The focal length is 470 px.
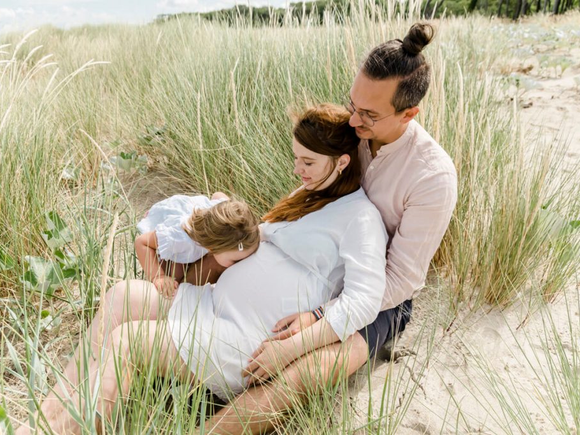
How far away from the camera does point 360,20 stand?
122 inches

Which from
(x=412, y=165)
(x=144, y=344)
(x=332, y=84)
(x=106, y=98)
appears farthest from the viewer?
(x=106, y=98)

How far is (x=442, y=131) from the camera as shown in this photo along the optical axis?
2247 millimetres

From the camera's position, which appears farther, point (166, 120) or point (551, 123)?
point (551, 123)

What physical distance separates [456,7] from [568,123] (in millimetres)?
29950

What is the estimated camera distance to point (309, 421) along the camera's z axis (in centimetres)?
124

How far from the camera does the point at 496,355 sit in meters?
1.85

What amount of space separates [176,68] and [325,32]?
127 cm

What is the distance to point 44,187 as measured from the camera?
224cm

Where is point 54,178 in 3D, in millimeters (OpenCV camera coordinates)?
(-1259, -211, 2468)

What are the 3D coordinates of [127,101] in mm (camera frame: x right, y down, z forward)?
(-1417, -1011, 4050)

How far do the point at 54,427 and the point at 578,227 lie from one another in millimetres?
2123

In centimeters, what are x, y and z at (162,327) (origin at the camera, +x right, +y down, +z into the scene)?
(-34, 30, 126)

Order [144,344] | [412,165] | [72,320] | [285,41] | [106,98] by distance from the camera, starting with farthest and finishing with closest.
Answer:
1. [106,98]
2. [285,41]
3. [72,320]
4. [412,165]
5. [144,344]

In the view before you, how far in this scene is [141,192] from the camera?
120 inches

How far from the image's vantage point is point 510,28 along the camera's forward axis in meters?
10.7

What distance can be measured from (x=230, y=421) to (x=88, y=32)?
12.1 meters

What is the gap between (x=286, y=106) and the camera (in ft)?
8.64

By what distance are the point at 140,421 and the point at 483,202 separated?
5.49ft

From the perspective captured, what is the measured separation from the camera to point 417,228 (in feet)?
5.18

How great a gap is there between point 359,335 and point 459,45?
16.4 ft

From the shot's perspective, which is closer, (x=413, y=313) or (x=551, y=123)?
(x=413, y=313)
